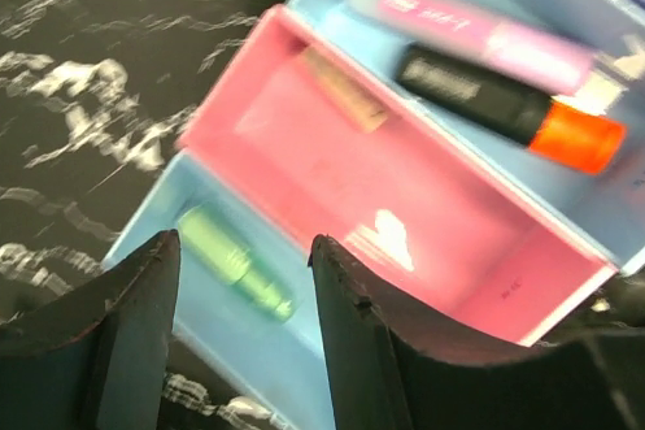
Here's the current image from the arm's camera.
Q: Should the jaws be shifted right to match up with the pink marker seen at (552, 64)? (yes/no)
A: Yes
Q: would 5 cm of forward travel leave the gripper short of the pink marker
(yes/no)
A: Yes
